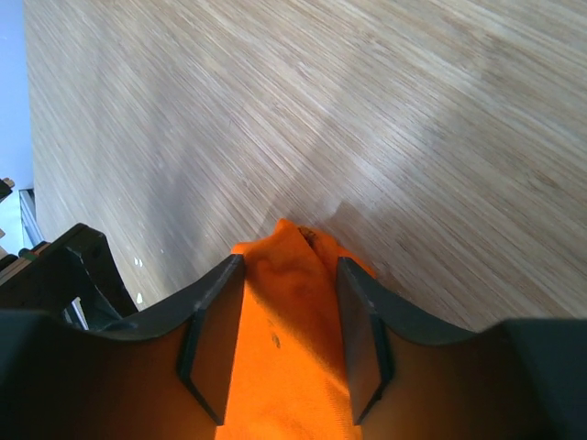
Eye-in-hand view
<question>Using depth, how far is point (251, 378) from point (462, 109)? (Unit: cm)</question>
<answer>15.2</answer>
<question>distance camera point (150, 412)
(Unit: cm)</question>
<answer>6.3</answer>
<question>Is point (571, 300) located more distant from the camera compared to point (370, 233)?</question>
<answer>no</answer>
<question>What's the distance from my viewpoint to point (551, 220)? (Unit: cm)</question>
<answer>10.3</answer>
<question>Determine the additional camera distance of point (251, 378) over point (462, 109). (Unit: cm)</question>
<answer>6.7</answer>
